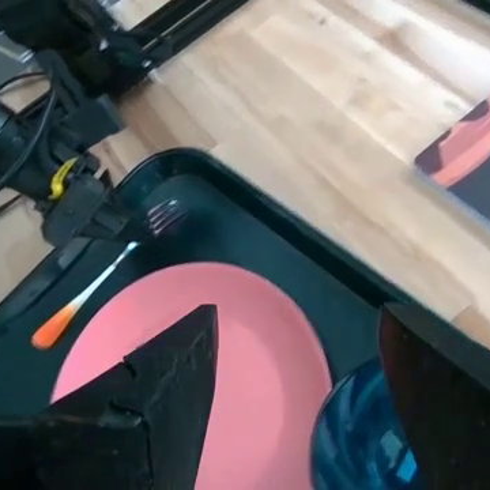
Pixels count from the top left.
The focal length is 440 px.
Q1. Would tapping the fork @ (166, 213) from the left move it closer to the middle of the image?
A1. yes

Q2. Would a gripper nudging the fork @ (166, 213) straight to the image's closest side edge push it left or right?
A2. left

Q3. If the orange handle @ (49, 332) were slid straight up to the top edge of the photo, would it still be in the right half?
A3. no

